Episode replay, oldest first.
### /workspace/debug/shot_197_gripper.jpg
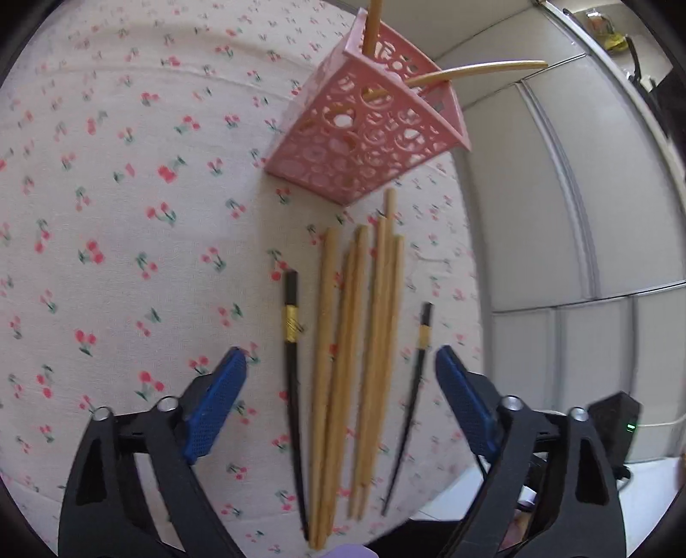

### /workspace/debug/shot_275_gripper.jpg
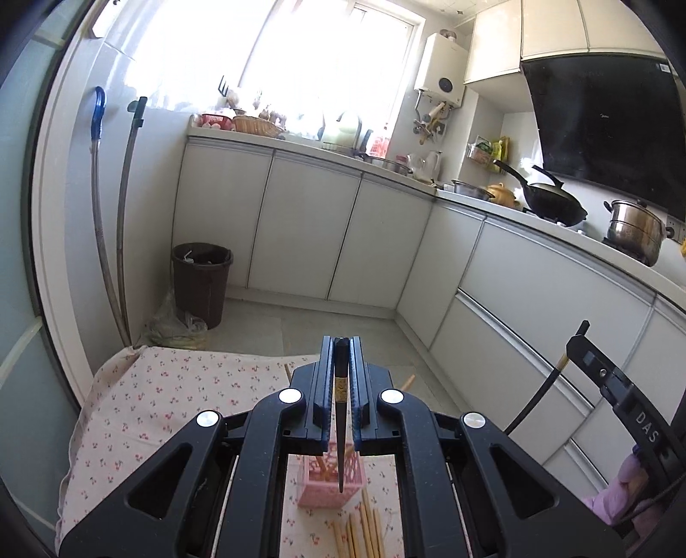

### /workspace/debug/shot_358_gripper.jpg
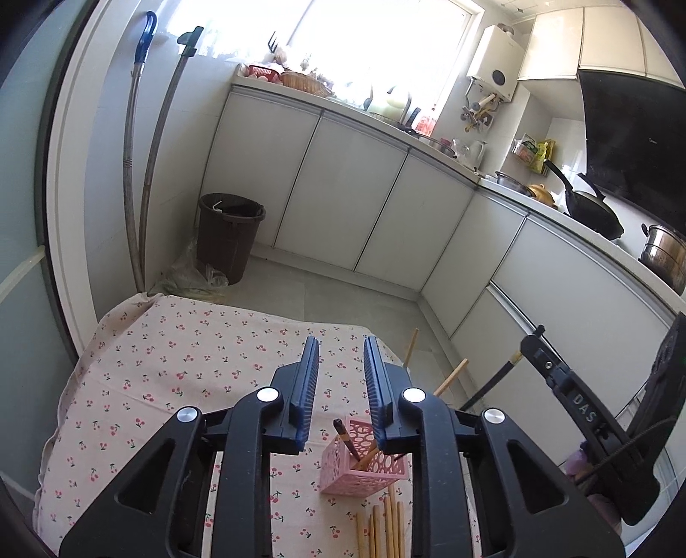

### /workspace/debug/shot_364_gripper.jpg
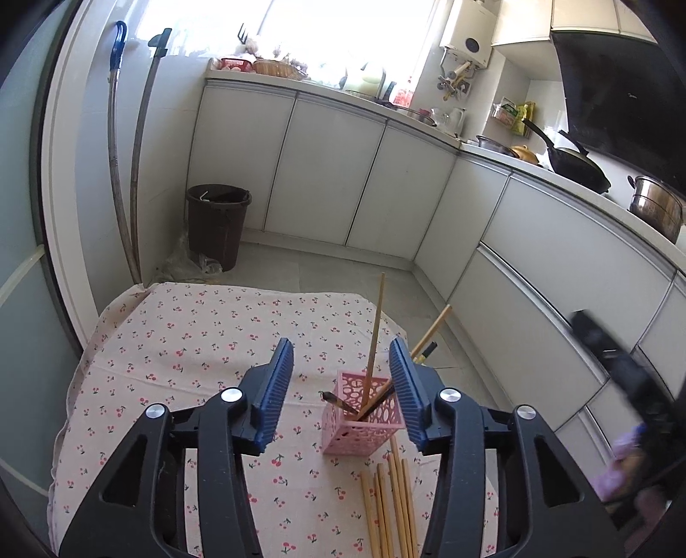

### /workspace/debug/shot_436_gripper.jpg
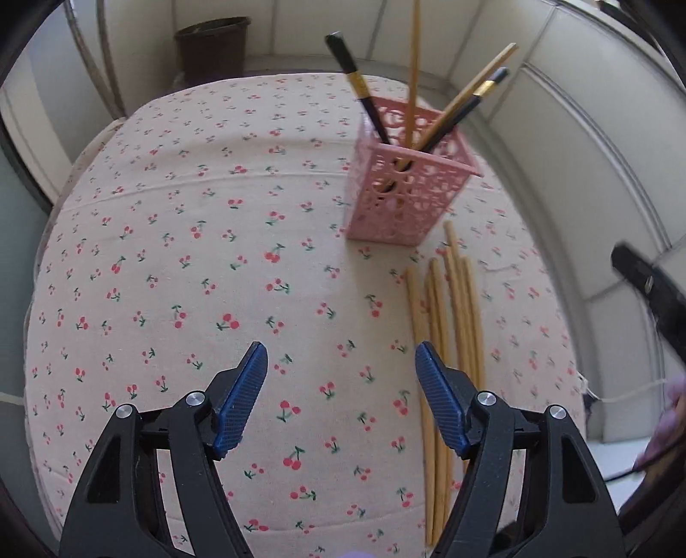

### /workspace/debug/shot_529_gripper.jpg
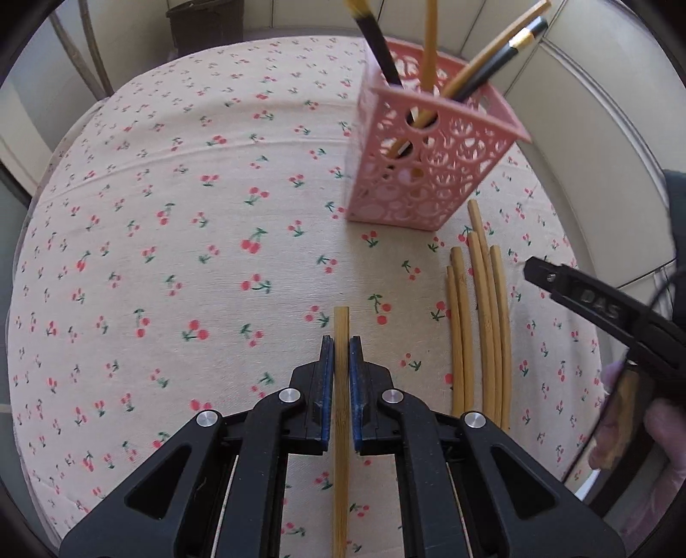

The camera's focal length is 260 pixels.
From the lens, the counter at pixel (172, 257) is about 14.7 centimeters away.
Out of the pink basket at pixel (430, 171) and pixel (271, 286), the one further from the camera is pixel (271, 286).
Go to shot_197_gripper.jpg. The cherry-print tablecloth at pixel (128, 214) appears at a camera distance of 10.9 centimeters.
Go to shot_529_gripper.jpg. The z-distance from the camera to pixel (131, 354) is 12.2 centimeters.
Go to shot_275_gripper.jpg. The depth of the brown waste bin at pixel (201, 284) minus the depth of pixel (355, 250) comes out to -40.9 centimeters.
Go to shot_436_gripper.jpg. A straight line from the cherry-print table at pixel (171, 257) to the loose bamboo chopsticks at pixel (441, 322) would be 23.1 centimeters long.
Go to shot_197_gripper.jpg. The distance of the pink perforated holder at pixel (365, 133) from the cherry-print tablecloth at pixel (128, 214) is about 13.9 centimeters.
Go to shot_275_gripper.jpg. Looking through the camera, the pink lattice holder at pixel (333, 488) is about 24.8 centimeters away.
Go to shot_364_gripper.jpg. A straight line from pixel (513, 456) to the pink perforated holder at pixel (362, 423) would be 22.2 centimeters long.
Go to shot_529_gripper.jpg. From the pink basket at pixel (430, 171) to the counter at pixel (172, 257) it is 16.3 centimeters.
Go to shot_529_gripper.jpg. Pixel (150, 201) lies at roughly 15.7 centimeters from the camera.
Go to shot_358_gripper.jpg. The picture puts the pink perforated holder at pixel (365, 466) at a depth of 26.2 centimeters.
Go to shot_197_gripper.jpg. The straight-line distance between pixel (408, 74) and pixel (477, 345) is 29.4 centimeters.
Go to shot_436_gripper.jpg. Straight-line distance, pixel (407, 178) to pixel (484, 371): 17.0 centimeters.
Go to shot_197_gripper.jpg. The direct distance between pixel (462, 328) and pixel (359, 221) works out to 17.0 centimeters.
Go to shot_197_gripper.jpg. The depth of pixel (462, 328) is 27.2 centimeters.
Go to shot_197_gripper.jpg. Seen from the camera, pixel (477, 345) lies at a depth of 29.0 centimeters.
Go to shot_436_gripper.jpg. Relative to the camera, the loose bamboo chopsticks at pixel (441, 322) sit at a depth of 20.3 centimeters.
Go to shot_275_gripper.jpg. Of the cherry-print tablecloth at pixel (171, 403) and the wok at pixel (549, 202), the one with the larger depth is the wok.
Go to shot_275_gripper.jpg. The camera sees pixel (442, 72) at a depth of 128.7 centimeters.
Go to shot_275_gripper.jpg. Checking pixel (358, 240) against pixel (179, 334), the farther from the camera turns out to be pixel (358, 240).
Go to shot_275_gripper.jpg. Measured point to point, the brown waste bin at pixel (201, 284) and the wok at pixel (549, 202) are 138.0 centimeters apart.
